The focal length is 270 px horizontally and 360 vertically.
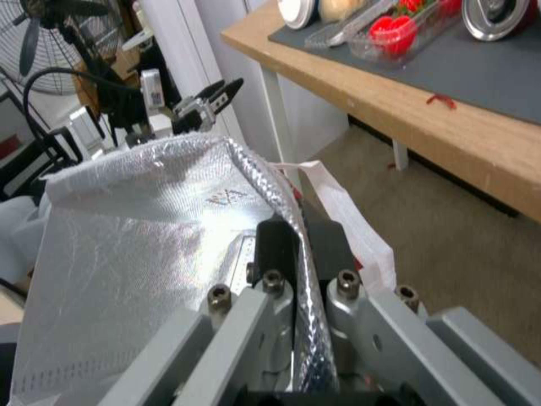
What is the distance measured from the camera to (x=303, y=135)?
1.553 m

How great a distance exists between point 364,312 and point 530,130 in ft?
0.581

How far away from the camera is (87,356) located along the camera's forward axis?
0.575 feet

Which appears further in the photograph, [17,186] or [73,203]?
[17,186]

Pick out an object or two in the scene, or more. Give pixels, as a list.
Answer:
- white strap handle (349,214)

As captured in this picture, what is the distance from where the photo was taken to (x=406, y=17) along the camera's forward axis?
0.939 feet

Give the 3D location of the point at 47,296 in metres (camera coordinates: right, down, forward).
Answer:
(-0.137, 0.043, 0.166)

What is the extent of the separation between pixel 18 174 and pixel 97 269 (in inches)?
90.34

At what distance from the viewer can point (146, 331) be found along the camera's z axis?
0.180 meters

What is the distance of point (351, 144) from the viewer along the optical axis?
1549 millimetres

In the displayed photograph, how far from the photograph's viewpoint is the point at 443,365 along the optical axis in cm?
6.3

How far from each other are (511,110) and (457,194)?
1.055 meters

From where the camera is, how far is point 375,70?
30.7cm

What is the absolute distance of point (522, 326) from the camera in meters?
0.746

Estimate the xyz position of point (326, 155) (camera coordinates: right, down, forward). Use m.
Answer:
(0.319, -0.205, 1.579)

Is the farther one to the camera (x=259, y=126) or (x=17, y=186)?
(x=17, y=186)

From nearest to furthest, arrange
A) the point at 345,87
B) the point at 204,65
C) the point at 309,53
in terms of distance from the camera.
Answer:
the point at 345,87 → the point at 309,53 → the point at 204,65

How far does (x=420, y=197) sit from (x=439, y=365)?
123.0cm
